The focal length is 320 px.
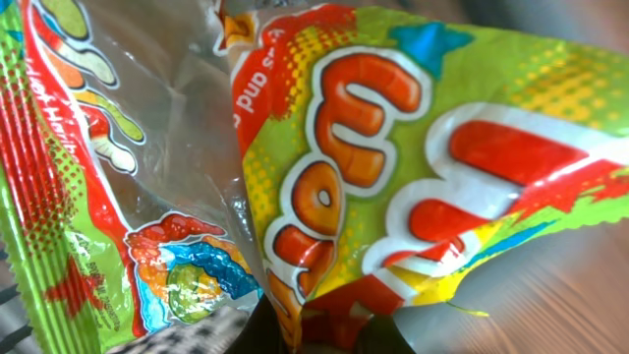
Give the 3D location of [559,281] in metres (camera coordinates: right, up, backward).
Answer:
(0.348, -0.148, -0.450)

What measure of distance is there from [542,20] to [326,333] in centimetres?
51.7

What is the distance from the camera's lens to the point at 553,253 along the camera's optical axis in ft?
1.46

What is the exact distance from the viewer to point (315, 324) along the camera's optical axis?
65 mm

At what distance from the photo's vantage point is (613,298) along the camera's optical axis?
0.46 m

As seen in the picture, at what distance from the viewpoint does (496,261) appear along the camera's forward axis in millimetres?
439

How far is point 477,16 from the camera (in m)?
0.41

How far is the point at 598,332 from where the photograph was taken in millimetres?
463

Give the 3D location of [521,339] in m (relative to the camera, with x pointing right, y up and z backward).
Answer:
(0.295, -0.232, -0.453)

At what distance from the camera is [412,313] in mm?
436

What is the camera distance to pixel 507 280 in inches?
17.45

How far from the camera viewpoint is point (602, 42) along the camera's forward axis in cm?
42.4

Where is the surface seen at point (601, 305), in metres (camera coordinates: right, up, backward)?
(0.416, -0.185, -0.459)

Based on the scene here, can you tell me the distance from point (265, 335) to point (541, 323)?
1.787 feet
